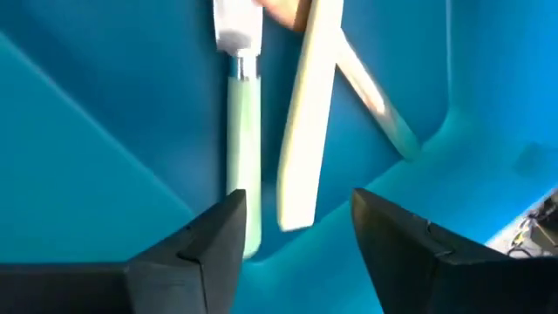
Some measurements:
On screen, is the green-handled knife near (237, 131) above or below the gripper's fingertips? above
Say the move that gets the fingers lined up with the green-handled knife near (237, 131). 28 millimeters left, 23 millimeters up
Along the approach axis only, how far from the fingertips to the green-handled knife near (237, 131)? roughly 21 millimeters
